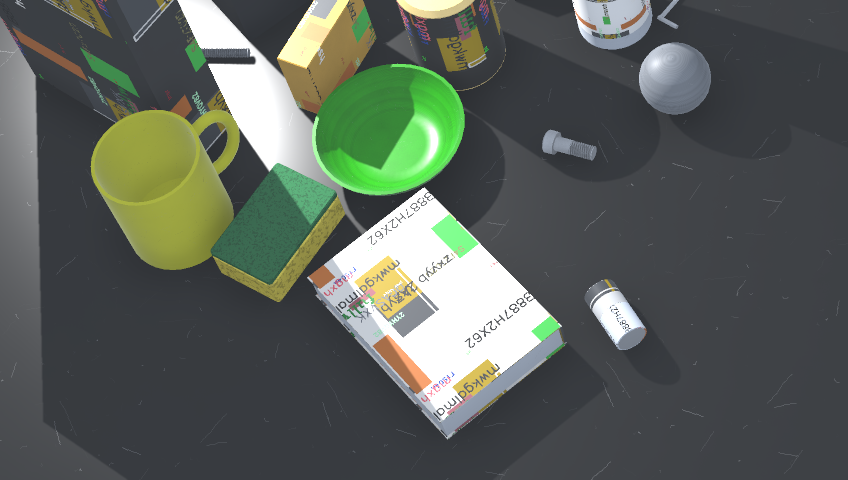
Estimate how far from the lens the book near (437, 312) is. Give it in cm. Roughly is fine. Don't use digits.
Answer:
one hundred seventy-eight centimetres
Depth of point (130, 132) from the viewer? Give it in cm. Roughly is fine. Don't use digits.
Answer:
one hundred eighty-five centimetres
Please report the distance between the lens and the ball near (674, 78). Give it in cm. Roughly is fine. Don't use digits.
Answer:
one hundred eighty-one centimetres
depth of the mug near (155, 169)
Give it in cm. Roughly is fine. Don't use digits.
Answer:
one hundred ninety centimetres
